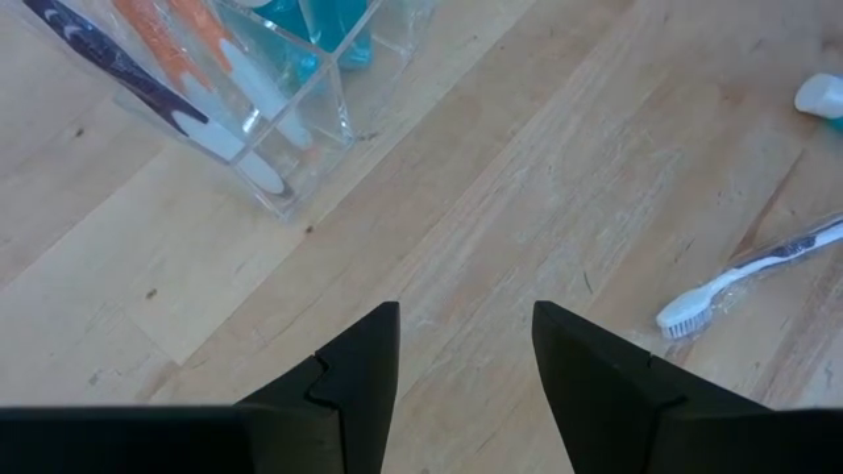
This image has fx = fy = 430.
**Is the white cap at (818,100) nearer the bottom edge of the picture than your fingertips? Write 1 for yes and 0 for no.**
0

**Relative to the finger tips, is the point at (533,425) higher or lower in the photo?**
lower

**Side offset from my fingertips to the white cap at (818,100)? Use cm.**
23.2 to the right

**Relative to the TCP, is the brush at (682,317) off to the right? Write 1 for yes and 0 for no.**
1

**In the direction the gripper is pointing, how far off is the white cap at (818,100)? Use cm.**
18.0

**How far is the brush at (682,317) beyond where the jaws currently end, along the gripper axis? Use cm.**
9.9

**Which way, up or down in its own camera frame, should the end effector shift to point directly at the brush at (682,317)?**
down

